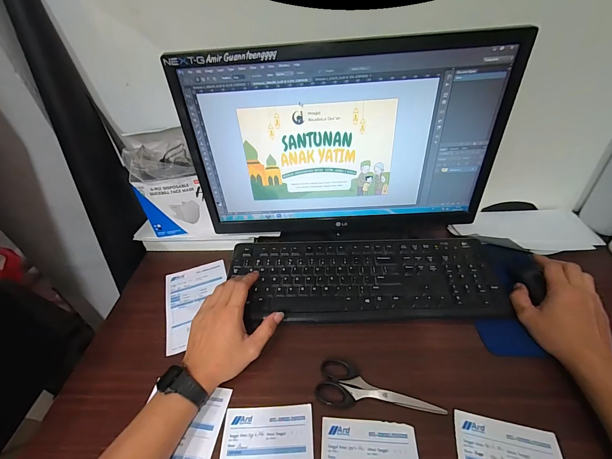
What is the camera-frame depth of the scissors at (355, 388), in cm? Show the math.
Opposite edges: (321, 381), (448, 413)
True span across the view: about 16.2 cm
Span in the image = sqrt((448 - 321)^2 + (413 - 381)^2) = 131 px
Focal length: about 290 px
Depth = focal length * true span / span in the image = 290 * 16.2 / 131 = 35.9 cm
